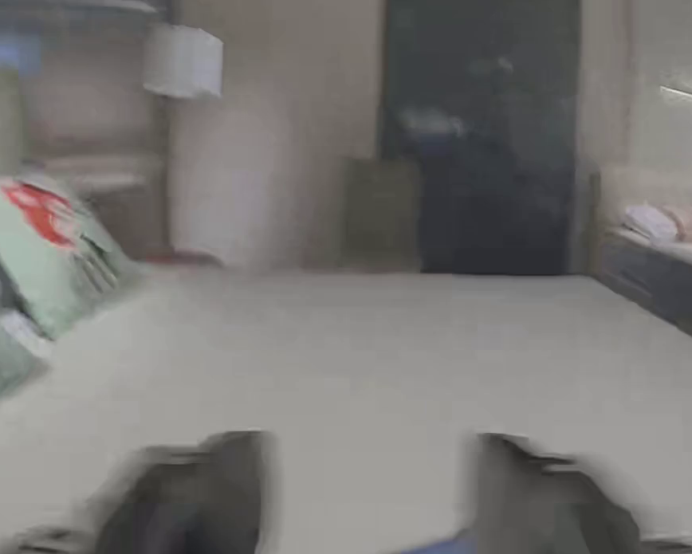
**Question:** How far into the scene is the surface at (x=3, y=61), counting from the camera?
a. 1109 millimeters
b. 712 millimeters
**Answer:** a.

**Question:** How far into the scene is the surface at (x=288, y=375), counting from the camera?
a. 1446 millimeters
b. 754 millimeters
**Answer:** b.

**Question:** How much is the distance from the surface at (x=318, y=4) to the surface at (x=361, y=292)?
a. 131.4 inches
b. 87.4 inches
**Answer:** b.

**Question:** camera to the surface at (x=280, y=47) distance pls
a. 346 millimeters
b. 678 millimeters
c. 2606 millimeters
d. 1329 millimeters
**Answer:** c.

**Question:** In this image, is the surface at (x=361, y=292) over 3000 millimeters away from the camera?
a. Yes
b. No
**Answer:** b.

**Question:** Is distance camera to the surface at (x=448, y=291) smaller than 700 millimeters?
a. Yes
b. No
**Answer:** b.

